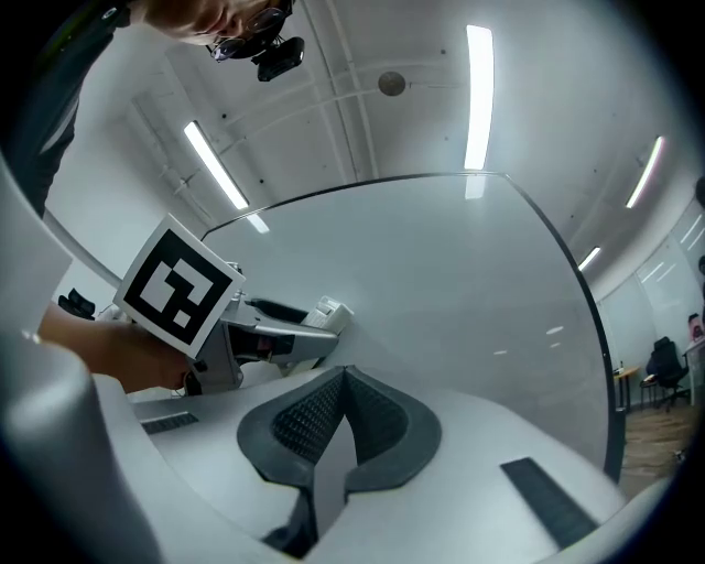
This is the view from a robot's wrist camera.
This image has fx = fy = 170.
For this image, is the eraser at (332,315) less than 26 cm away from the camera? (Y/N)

Y

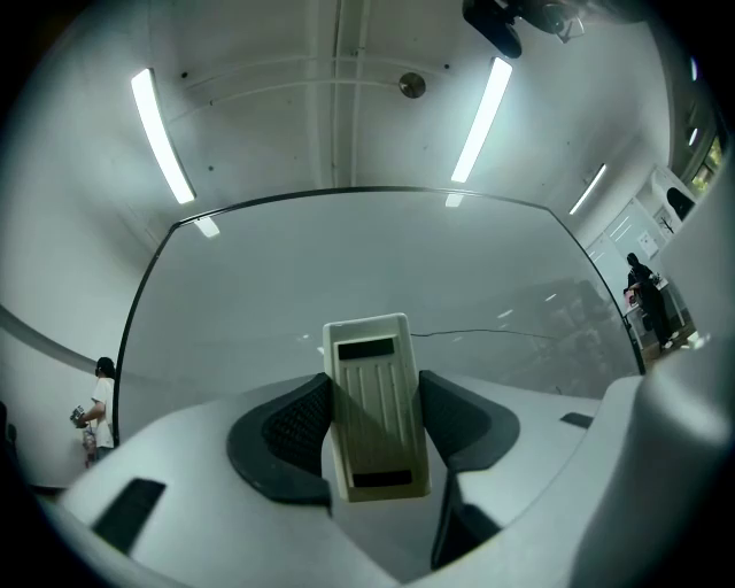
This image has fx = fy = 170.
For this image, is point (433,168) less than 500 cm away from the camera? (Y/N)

Y

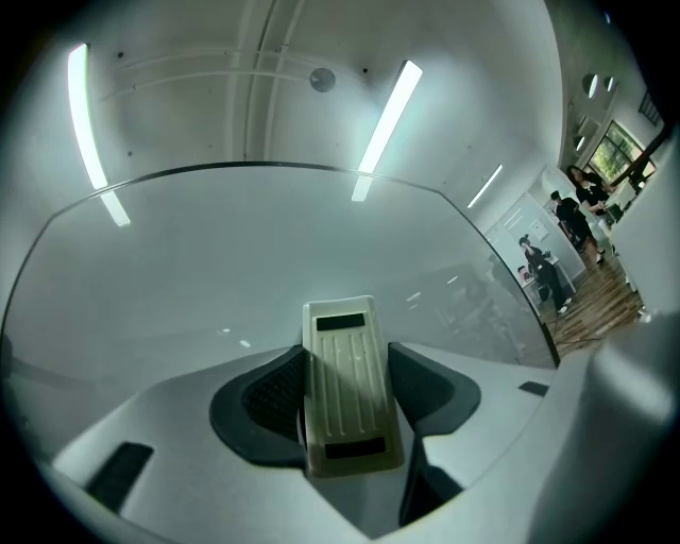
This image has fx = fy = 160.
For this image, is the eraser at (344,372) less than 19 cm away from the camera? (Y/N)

Y

